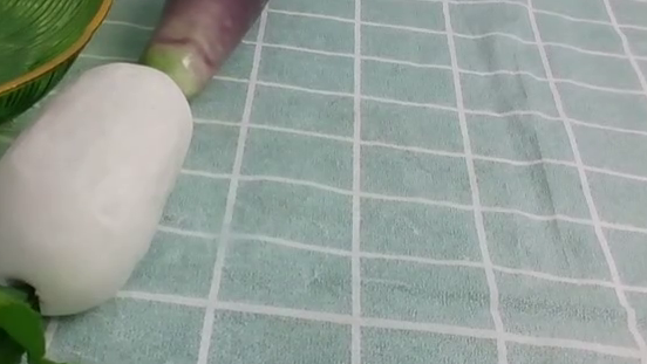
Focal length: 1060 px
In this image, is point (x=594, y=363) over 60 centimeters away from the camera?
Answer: No.
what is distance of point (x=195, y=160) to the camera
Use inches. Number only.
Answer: 16.5
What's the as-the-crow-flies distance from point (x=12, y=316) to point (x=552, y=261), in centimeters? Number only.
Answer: 20.2
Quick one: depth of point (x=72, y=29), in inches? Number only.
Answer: 17.7
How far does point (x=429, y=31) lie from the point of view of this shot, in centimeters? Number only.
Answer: 54.6
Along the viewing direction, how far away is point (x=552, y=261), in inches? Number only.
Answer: 15.4
